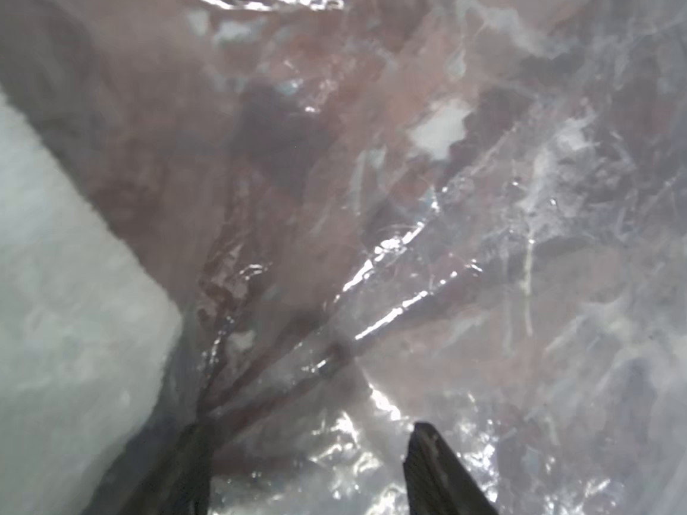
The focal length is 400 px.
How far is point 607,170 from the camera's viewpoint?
0.466 ft

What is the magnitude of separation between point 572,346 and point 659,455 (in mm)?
63

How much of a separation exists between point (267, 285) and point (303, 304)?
11 mm

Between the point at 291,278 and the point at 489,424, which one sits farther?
the point at 489,424

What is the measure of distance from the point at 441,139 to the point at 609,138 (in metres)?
0.067

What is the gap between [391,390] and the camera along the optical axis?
11.9 cm

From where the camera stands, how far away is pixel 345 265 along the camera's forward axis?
109 mm

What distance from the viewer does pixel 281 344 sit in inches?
4.12

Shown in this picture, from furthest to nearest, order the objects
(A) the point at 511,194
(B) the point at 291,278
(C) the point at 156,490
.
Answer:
(A) the point at 511,194 → (B) the point at 291,278 → (C) the point at 156,490

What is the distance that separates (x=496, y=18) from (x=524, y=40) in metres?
0.012

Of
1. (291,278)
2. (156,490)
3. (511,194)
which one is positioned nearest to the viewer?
(156,490)

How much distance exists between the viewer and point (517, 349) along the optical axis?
13.6cm

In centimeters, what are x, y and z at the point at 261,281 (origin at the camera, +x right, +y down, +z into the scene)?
(-2.1, 0.5, 10.0)

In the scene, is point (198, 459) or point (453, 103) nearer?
point (198, 459)

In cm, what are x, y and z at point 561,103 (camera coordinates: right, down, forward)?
(6.9, -4.7, 13.1)

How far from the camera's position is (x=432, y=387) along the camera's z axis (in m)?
0.125

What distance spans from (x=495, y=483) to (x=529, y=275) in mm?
63

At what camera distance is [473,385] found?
131 mm

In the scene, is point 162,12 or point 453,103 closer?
point 162,12

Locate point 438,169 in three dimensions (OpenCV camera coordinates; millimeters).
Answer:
(27, -24, 116)

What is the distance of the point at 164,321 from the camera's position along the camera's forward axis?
0.092 meters

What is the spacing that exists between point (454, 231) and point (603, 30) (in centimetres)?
8.4

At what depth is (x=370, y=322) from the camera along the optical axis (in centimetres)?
11.4
